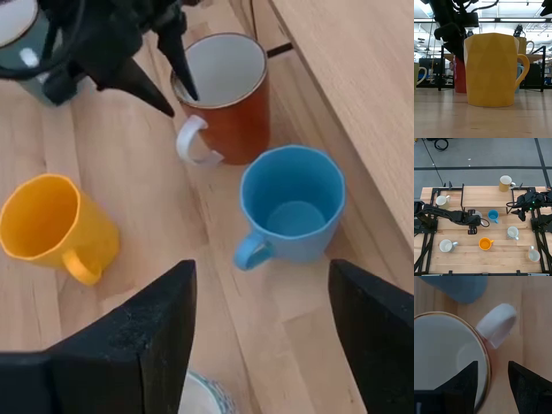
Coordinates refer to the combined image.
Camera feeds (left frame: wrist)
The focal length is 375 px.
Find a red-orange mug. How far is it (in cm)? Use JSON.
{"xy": [237, 115], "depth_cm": 35.7}
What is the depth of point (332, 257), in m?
0.382
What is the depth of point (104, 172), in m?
0.487
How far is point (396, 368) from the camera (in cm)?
7.2
